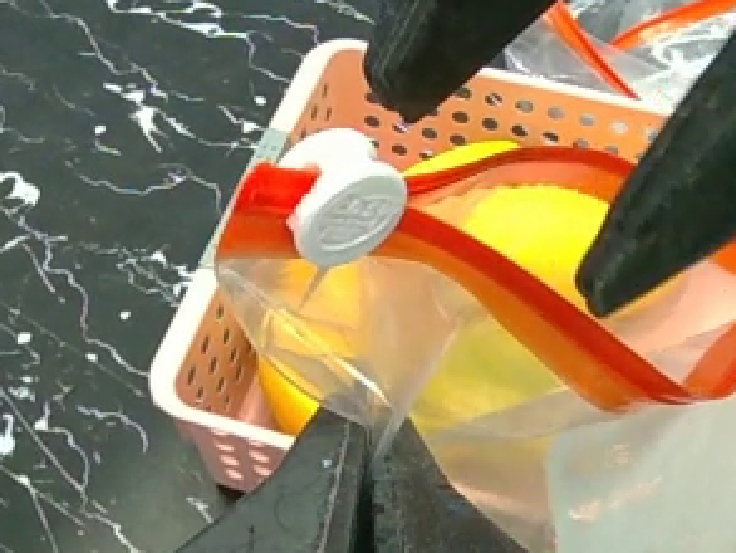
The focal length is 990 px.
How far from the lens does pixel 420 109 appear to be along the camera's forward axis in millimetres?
163

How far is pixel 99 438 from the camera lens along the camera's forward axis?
44.1 cm

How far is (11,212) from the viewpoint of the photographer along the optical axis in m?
0.516

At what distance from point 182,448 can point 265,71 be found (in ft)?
0.787

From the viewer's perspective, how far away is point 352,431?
128 mm

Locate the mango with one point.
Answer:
(538, 229)

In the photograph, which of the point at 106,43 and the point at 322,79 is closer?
the point at 322,79

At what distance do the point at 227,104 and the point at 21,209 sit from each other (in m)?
0.127

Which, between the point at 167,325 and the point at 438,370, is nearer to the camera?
the point at 438,370

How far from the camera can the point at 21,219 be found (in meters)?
0.513

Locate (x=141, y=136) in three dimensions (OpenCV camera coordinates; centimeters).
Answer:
(-12.4, -7.7, 54.7)

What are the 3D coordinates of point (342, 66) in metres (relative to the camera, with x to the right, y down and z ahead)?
(-0.012, -0.099, 0.470)

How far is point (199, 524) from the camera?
41.9 cm

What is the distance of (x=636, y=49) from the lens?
55.1cm

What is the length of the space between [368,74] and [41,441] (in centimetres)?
33.6

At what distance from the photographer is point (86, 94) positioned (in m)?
0.565

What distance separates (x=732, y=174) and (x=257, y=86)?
1.544 feet

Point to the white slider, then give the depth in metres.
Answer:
(342, 214), 0.117 metres

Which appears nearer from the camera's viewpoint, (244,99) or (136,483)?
(136,483)
